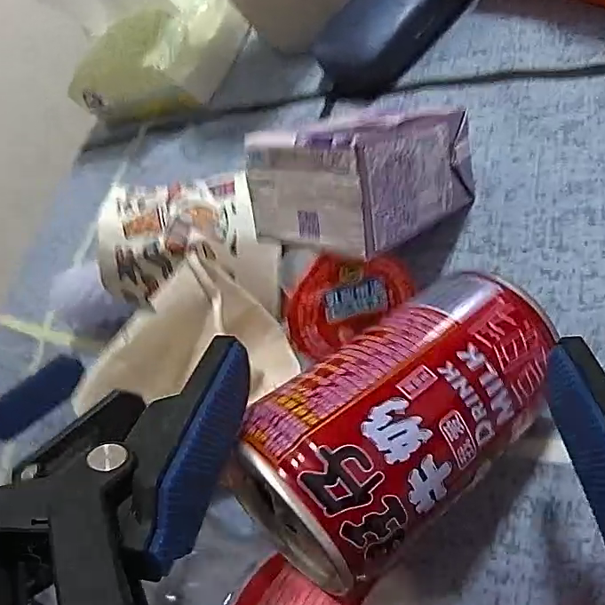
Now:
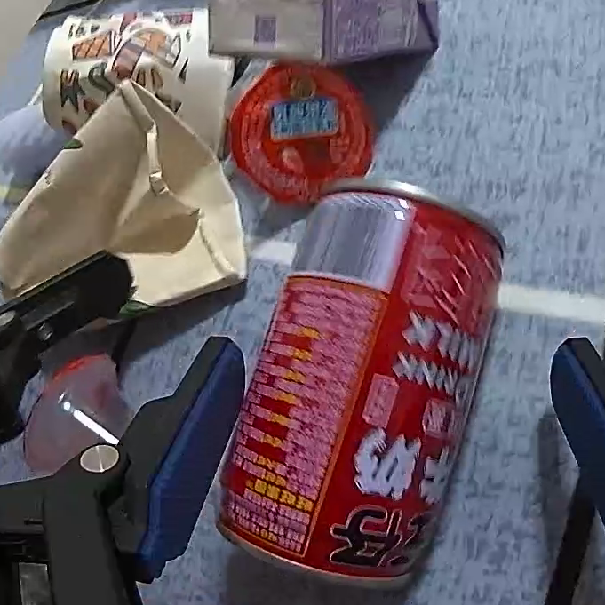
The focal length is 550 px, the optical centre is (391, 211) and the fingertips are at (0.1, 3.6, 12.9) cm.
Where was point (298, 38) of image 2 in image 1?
[341, 236]
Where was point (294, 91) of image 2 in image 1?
[343, 277]
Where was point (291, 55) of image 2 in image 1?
[337, 250]
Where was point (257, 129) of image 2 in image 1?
[312, 316]
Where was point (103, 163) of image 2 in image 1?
[175, 326]
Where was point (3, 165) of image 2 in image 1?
[66, 318]
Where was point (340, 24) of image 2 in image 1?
[380, 220]
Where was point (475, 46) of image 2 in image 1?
[510, 196]
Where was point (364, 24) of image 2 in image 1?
[402, 209]
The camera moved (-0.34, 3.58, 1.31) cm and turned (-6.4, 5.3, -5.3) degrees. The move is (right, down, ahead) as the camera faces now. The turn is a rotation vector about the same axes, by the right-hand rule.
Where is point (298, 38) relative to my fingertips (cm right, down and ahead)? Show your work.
In image 1: (341, 236)
Lens distortion: small
Without the rotation = (341, 236) rotated by (6.4, -5.3, 5.3) degrees = (290, 167)
Disparity in y = 167 − 38 = 129 px
Pixels from centre = 167 − 211 = -44 px
Depth = (focal length × move down − pixels from centre × move ahead) / disparity = (550 × 3.58 − (-44) × 1.31) / 129 = (1969 − (-57.64)) / 129 = 2026.64 / 129 = 15.7 cm
Right of the camera ≈ -2.8 cm
Down from the camera ≈ -5.2 cm
Offset = (right, down, depth) − fingertips = (-2.8, -5.2, 15.7) − (0.1, 3.6, 12.9) = (-2.9, -8.8, 2.8) cm
Is that point where the fingertips would close? no
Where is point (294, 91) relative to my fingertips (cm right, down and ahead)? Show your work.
In image 1: (343, 277)
Lens distortion: small
Without the rotation = (343, 277) rotated by (6.4, -5.3, 5.3) degrees = (289, 209)
Disparity in y = 209 − 91 = 118 px
Pixels from centre = 209 − 211 = -2 px
Depth = (focal length × move down − pixels from centre × move ahead) / disparity = (550 × 3.58 − (-2) × 1.31) / 118 = (1969 − (-2.62)) / 118 = 1971.62 / 118 = 16.7 cm
Right of the camera ≈ -3.0 cm
Down from the camera ≈ -3.8 cm
Offset = (right, down, depth) − fingertips = (-3.0, -3.8, 16.7) − (0.1, 3.6, 12.9) = (-3.1, -7.4, 3.8) cm
Is that point where the fingertips would close? no
